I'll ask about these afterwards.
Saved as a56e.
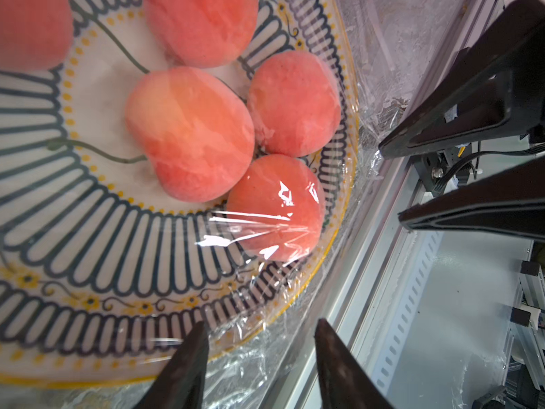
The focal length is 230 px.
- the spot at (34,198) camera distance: 0.083 m
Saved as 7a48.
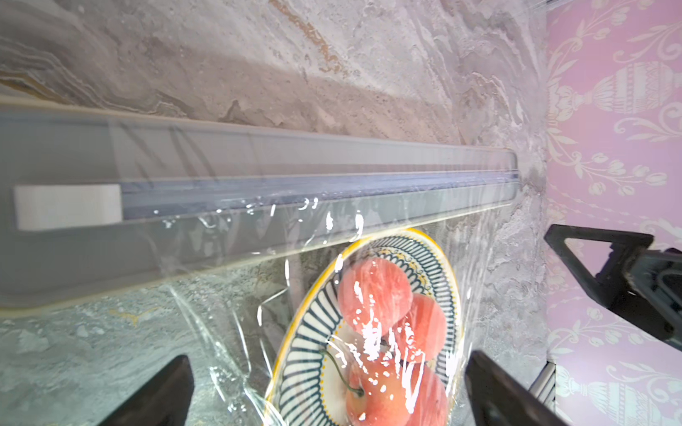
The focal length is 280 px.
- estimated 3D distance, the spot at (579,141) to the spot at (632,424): 0.520 m
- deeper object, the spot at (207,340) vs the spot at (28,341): The spot at (207,340)
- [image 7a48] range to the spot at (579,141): 0.571 m
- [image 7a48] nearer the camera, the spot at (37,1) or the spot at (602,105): The spot at (37,1)
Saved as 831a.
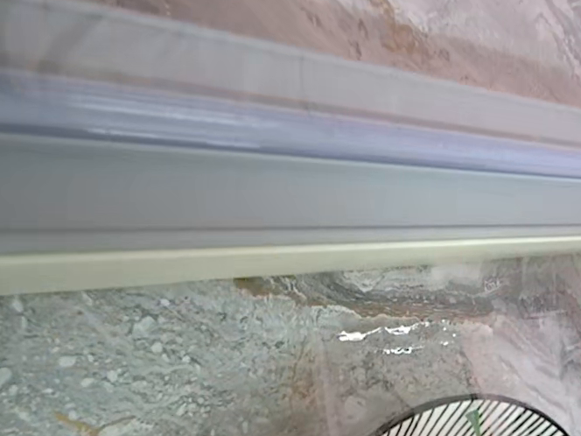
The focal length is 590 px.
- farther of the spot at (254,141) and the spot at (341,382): The spot at (341,382)
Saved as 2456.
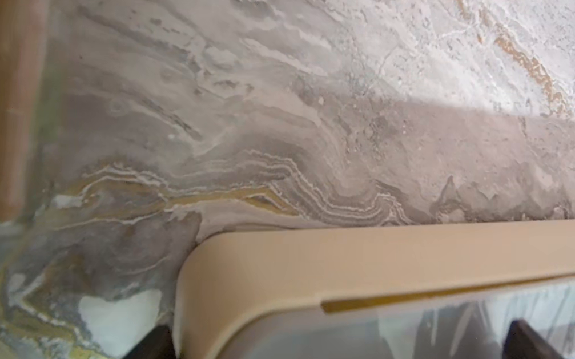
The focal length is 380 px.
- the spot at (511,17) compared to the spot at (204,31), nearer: The spot at (204,31)
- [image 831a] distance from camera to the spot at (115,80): 0.138 m
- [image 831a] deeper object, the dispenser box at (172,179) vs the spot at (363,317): The spot at (363,317)
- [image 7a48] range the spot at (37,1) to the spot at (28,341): 0.130 m
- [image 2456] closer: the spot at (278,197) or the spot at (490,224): The spot at (278,197)
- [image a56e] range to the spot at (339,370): 0.070 m
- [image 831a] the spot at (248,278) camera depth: 0.212 m
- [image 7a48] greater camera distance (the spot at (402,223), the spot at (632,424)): The spot at (632,424)
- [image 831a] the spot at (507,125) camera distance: 0.202 m
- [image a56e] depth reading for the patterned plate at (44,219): 0.084 m
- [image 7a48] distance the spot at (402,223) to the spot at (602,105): 0.616 m
